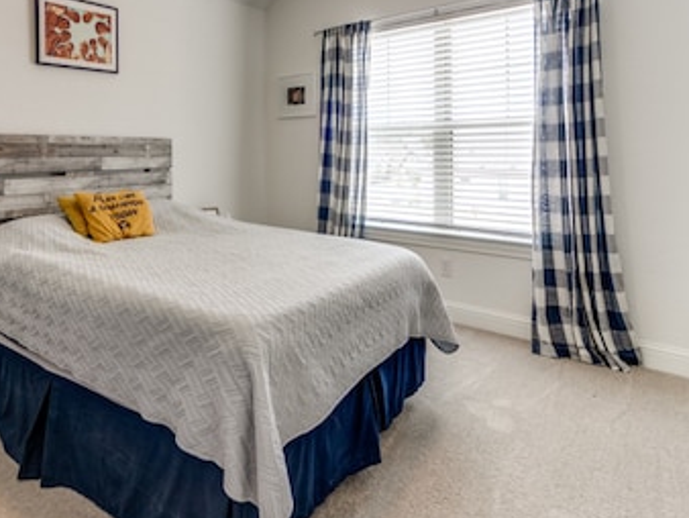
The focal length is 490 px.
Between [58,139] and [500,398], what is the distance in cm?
275

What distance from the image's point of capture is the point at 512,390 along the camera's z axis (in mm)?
2814

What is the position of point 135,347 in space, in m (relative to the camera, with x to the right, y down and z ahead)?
(-0.67, 0.27, 1.50)

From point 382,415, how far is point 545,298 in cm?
147

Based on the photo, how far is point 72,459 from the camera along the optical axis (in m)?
1.75

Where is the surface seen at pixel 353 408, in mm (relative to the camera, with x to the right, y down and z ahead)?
(-1, 530, 2004)

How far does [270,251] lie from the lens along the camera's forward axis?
230 cm

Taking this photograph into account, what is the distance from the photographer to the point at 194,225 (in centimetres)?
291

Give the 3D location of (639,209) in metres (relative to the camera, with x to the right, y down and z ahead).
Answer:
(1.57, -0.33, 3.08)

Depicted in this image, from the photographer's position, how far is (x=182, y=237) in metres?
2.60

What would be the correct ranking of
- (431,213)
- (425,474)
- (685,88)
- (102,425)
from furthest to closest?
(431,213) → (685,88) → (425,474) → (102,425)

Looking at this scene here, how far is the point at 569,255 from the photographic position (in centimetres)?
315

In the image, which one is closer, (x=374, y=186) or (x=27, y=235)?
(x=27, y=235)

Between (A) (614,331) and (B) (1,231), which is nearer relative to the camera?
(B) (1,231)

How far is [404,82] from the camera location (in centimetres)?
358

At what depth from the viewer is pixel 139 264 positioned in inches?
77.4

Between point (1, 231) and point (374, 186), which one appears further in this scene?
point (374, 186)

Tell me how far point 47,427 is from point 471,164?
2889 millimetres

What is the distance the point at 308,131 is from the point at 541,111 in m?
1.75

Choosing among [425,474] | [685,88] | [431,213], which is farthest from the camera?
[431,213]

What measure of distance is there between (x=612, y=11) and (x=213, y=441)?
3056 millimetres

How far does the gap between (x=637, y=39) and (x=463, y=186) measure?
1.26m

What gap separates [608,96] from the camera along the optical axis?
3.02 m
